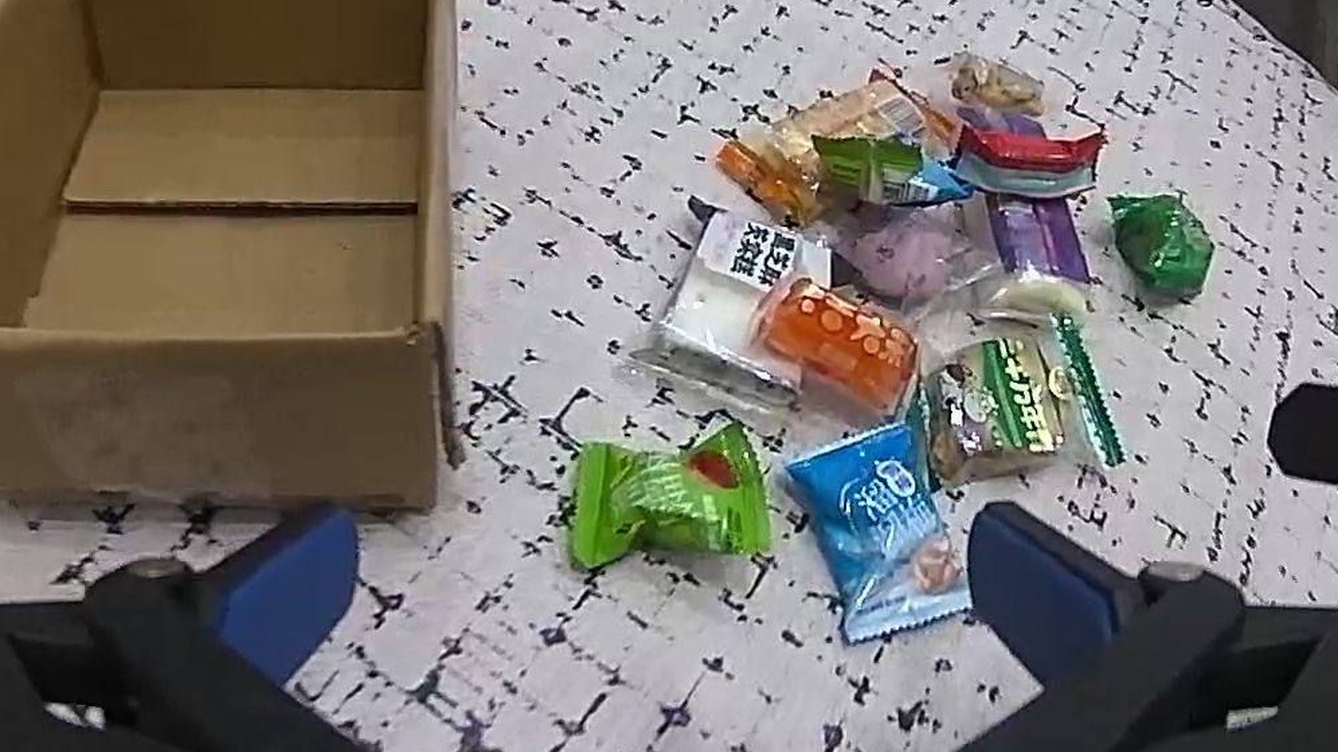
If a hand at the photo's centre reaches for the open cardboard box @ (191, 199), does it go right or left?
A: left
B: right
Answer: A
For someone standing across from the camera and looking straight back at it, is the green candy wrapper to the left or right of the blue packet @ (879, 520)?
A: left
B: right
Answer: B
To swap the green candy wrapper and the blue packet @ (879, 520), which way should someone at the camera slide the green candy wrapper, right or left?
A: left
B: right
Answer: B
